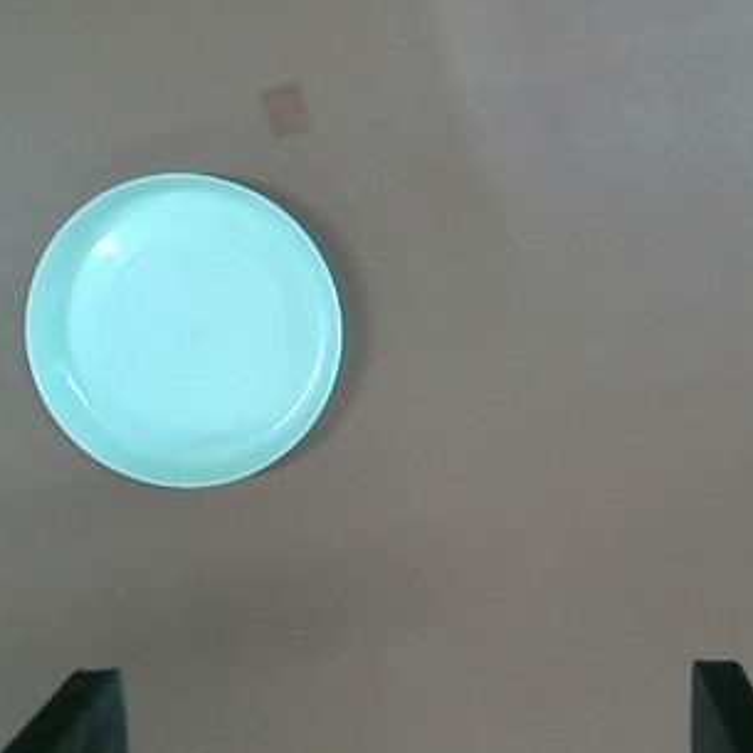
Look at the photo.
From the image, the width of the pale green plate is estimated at 18.5 centimeters.
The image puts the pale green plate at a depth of 57.2 centimeters.
